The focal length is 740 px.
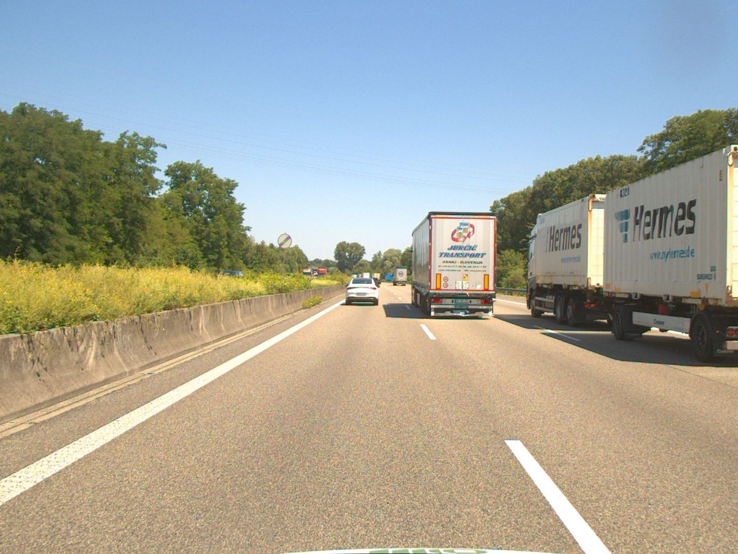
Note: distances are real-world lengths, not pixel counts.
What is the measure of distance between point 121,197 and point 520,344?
193ft

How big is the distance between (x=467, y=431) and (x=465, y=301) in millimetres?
19882

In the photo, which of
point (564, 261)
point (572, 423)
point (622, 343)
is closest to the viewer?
point (572, 423)

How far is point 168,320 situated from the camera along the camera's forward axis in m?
14.1

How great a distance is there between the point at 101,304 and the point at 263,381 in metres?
2.65

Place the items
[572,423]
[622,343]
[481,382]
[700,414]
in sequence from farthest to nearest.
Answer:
[622,343] → [481,382] → [700,414] → [572,423]

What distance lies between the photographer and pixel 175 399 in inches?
370

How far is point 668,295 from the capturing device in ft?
53.1

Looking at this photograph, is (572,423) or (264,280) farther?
(264,280)

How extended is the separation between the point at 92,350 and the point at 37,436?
11.1 ft

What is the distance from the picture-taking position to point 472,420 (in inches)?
318

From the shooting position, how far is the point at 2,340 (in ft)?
26.6

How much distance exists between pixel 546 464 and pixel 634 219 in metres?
13.3

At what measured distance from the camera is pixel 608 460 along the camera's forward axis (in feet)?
20.9

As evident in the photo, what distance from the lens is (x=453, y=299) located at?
30.5 meters

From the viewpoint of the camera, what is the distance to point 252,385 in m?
10.5

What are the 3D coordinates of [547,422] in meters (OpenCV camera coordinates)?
(1.92, 1.49, 8.00)

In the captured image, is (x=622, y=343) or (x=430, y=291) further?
(x=430, y=291)

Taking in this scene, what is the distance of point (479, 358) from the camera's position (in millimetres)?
14469

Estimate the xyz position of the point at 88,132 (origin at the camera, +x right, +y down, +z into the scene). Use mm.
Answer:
(-24585, -12066, 66042)

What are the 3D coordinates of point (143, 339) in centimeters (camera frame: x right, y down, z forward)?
(-379, 100, 1261)

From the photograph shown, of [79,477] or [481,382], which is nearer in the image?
[79,477]

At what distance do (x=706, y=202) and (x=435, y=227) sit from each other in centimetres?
1368
